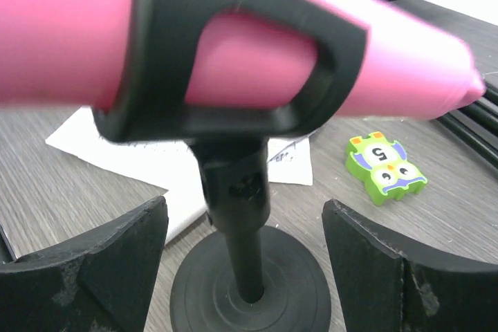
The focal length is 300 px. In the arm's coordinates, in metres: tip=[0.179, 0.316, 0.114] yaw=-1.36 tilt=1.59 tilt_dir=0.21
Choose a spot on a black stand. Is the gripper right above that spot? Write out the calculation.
Black stand: pixel (250, 283)
Where the gripper would land: (244, 281)
Offset right in the image ≈ 0.004 m
Offset up in the image ≈ -0.021 m
Image right, in the arm's axes = (cos(yaw), sin(yaw)) = (cos(-1.36), sin(-1.36)) = (0.209, -0.978)
Image up, in the arm's axes = (-sin(yaw), cos(yaw)) = (0.978, 0.209)
Move = offset right * image right + offset up * image up = 0.004 * (0.209, -0.978) + (-0.021) * (0.978, 0.209) = (-0.020, -0.008) m
Goal = tip + move = (0.179, 0.316) + (-0.020, -0.008) = (0.159, 0.308) m
Length of the move = sqrt((-0.020)^2 + (-0.008)^2) = 0.022 m
Lined up (within 0.02 m)? 0.022 >= 0.02, so no
